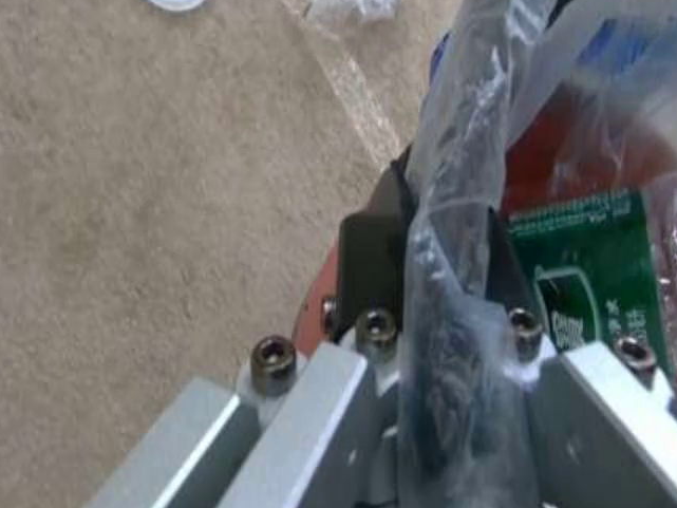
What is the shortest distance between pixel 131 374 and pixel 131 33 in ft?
0.677

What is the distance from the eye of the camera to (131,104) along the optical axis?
41.6 cm

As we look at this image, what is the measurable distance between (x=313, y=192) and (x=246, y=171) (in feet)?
0.212

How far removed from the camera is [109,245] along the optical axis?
39.3 centimetres

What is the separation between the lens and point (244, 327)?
0.433 metres

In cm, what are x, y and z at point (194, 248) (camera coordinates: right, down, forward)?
(-11.5, -0.4, 42.3)

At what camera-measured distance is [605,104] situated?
0.600 feet

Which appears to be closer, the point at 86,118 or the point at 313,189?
the point at 86,118

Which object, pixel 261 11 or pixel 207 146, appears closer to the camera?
pixel 207 146

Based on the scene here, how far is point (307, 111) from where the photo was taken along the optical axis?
49.4 cm

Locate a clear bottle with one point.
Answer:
[637, 283]

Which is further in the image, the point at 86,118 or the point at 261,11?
the point at 261,11

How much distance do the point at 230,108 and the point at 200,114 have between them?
0.092ft

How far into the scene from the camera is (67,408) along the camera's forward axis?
14.37 inches

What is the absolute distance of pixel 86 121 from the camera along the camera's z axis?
398mm

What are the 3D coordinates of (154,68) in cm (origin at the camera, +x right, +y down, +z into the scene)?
(-15.3, -11.7, 42.9)

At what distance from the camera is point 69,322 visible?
373 millimetres

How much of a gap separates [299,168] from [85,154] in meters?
0.178
